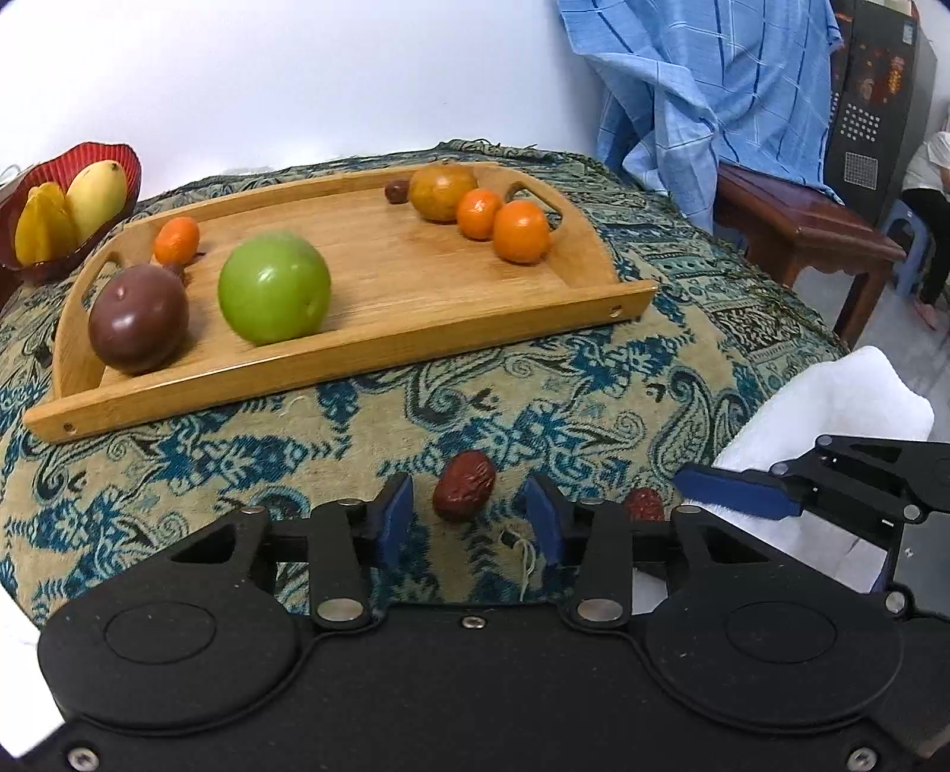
I need the width of the red date @ (x=465, y=484). (in mm) Write numbers in words.

twenty-two millimetres

What is the direct line distance between the small date @ (x=395, y=192) and the wooden tray @ (x=380, y=279), in mm? Write numbers in words.

one hundred twenty-nine millimetres

what depth is the small date @ (x=395, y=192) at
(in mm) Write numbers in words.

three hundred fifty-seven millimetres

Sanity check: how long is the red date @ (x=465, y=484) really, in mm? Write numbers in words.

thirty-one millimetres

Checking: how far is the green apple from my camera right now, in mm? Write numbers in words.

one hundred eighty-six millimetres

Find the depth of the wooden stool. (in mm) Write numbers in words.

four hundred sixty-three millimetres

